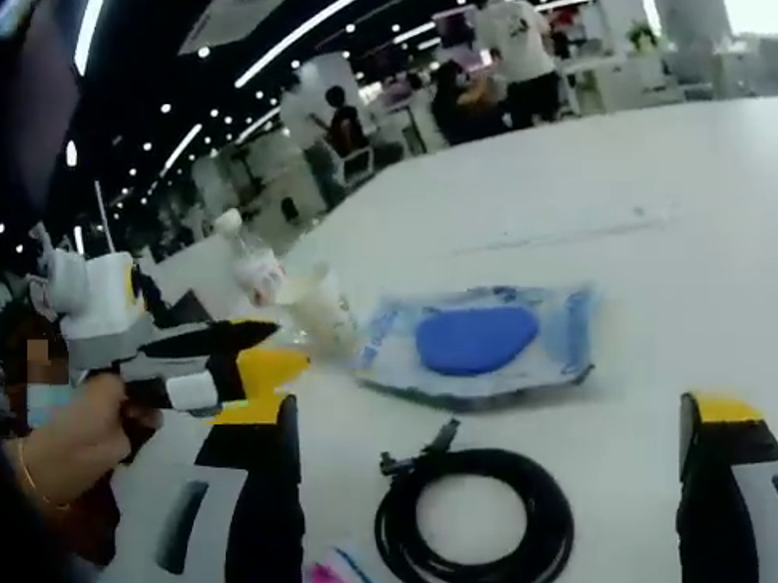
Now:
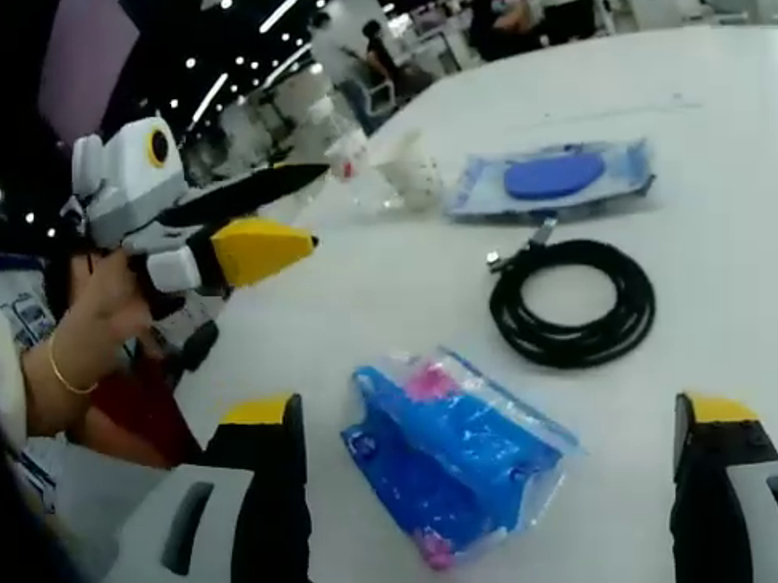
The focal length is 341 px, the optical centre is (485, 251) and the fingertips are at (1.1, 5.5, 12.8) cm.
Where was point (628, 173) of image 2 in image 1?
[564, 347]
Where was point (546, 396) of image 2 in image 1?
out of view
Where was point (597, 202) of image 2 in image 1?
[521, 392]
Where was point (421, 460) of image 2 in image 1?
out of view
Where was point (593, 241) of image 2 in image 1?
[507, 451]
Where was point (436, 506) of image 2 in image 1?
out of view
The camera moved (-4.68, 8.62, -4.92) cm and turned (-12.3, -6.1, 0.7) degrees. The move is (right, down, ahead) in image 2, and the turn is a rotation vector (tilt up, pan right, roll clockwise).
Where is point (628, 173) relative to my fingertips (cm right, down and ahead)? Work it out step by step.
Match in image 1: (564, 347)
Lens distortion: too large to triangulate
Depth by eye ~ 28.1 cm
Right of the camera ~ 12.8 cm
Down from the camera ~ -6.9 cm
Offset = (right, down, depth) - fingertips = (12.8, -6.9, 28.1) - (1.1, 5.5, 12.8) = (11.7, -12.4, 15.3) cm
Between the fingers? no
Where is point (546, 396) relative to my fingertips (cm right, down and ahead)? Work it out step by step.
Match in image 1: out of view, so can't triangulate
Depth by eye ~ 18.2 cm
Right of the camera ~ 3.5 cm
Down from the camera ~ 8.4 cm
Offset = (right, down, depth) - fingertips = (3.5, 8.4, 18.2) - (1.1, 5.5, 12.8) = (2.4, 2.9, 5.4) cm
Between the fingers? no
